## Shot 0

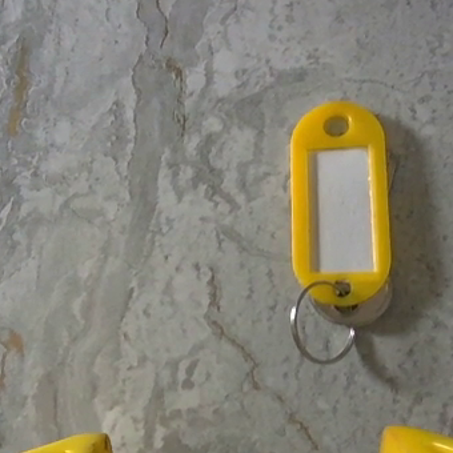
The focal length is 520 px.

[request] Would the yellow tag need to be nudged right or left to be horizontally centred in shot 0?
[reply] Left
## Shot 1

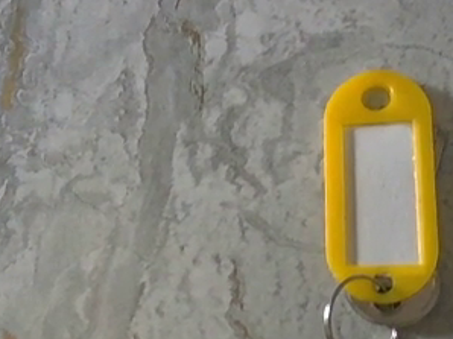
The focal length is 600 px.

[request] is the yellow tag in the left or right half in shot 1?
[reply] Right
